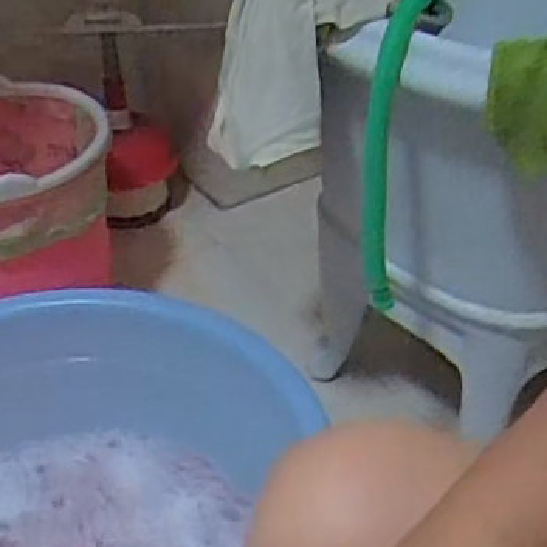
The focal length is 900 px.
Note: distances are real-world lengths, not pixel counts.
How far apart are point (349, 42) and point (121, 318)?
0.367 m

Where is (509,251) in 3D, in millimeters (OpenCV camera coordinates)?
(211, -19, 824)

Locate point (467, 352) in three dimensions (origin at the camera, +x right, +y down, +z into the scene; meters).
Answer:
(0.192, 0.079, 0.905)

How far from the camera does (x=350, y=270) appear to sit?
3.271 feet

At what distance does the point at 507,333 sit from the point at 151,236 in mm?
645

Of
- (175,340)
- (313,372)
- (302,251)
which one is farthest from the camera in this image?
(302,251)

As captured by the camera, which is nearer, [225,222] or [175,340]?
[175,340]

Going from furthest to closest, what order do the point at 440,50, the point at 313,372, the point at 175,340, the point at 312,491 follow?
the point at 313,372 > the point at 175,340 > the point at 440,50 > the point at 312,491

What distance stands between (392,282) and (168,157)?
2.141 feet

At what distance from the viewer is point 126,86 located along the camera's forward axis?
1.260 meters

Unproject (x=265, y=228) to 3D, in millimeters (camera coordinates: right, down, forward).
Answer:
(-12, -68, 1384)

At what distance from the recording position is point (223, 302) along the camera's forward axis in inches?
51.94

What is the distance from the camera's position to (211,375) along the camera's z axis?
3.065 ft

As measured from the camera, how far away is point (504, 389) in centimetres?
92.7

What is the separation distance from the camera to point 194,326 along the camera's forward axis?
0.915m

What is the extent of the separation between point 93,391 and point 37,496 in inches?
5.02

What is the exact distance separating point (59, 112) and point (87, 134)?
0.049 metres

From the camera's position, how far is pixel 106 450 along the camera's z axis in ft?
3.225

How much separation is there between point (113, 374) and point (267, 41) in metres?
0.393

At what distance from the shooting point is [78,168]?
3.367 feet

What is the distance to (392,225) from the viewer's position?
82.0 centimetres

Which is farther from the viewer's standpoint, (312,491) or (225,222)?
(225,222)

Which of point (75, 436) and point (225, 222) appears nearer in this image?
point (75, 436)
